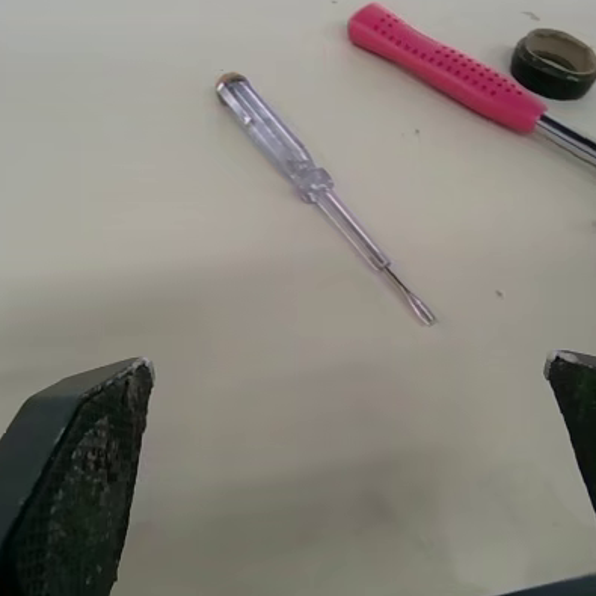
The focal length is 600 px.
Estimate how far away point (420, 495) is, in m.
0.141
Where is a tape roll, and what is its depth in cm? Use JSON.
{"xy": [559, 67], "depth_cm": 24.5}
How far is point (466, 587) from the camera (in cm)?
13.2
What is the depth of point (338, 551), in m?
0.131
